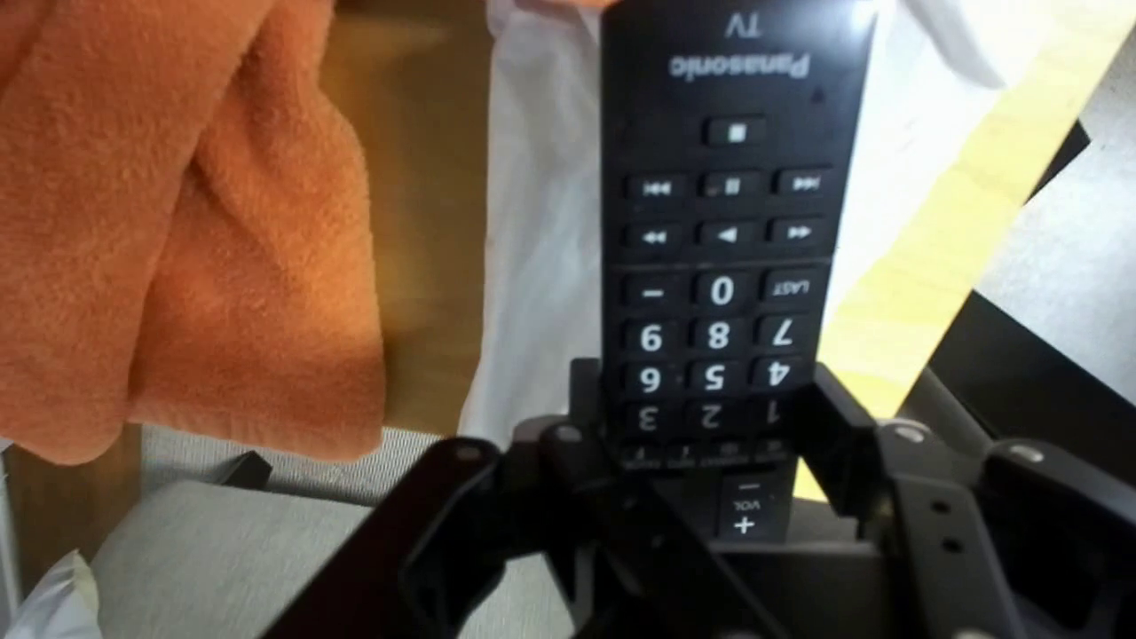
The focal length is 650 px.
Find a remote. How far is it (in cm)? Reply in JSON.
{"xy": [735, 74], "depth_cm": 11.7}
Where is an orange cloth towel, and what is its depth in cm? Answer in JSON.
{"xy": [191, 307], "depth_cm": 19.3}
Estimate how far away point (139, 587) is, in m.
0.845
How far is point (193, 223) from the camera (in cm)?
18.0
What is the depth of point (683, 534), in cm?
8.9
